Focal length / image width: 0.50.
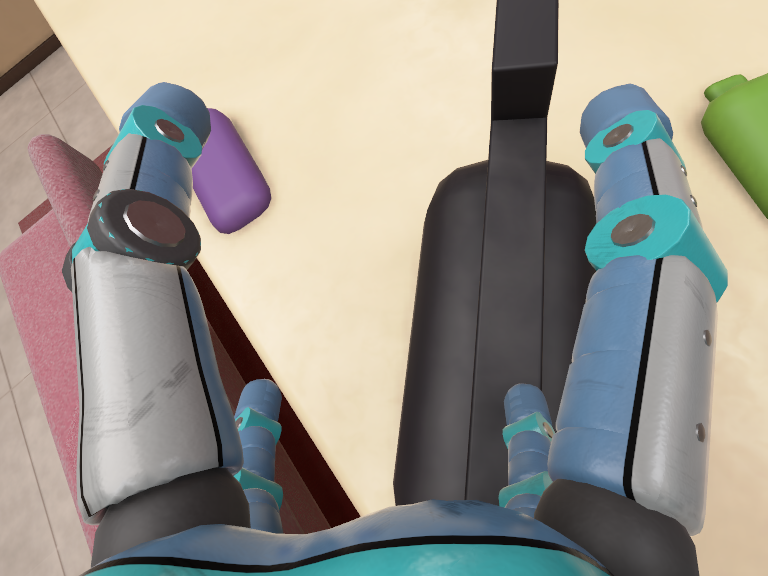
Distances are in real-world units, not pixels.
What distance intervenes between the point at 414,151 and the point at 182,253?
1.767ft

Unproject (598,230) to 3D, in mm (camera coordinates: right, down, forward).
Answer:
(36, -10, 65)

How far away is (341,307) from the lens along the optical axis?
0.510 meters

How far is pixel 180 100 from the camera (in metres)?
0.086

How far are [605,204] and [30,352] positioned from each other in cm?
137.4

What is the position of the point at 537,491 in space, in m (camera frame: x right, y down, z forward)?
(0.042, 0.055, 0.107)

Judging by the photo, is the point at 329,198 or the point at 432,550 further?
the point at 329,198

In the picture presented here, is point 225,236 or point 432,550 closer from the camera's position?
point 432,550

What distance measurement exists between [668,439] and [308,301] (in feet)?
1.642

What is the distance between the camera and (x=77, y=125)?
2.119m

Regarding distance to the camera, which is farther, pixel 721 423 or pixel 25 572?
pixel 25 572

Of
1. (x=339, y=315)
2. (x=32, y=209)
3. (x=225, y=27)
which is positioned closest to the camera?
(x=339, y=315)

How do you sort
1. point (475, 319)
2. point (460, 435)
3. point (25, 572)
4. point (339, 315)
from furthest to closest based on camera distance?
point (25, 572) → point (339, 315) → point (475, 319) → point (460, 435)

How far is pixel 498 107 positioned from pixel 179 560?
0.229 m

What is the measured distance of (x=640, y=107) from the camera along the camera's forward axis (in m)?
0.079

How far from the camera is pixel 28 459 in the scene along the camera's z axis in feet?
4.985

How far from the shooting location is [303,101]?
64.4cm

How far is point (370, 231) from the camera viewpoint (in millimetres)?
536

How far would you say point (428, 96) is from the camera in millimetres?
585

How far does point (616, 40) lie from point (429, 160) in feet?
0.987

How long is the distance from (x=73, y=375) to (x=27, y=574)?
1001mm

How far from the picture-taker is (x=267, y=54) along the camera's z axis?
70.2 centimetres

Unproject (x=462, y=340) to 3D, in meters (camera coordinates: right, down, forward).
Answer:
(0.059, 0.039, 0.293)
